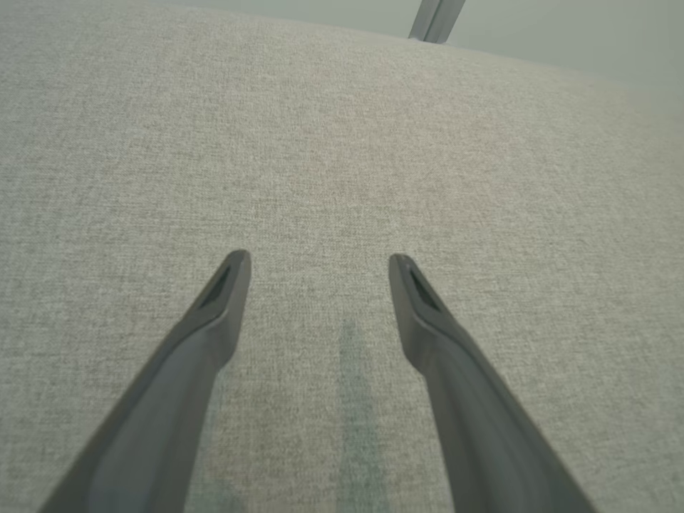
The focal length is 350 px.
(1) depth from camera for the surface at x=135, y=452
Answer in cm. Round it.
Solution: Estimated at 5cm.
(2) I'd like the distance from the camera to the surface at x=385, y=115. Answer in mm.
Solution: The depth is 206mm.
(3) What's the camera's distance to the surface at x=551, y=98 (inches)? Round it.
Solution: It's roughly 11in from the lens.
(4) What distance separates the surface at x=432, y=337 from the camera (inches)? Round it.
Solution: Roughly 3in from the viewpoint.
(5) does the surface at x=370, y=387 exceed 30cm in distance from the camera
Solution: nope
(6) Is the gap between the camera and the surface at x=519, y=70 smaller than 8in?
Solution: nope
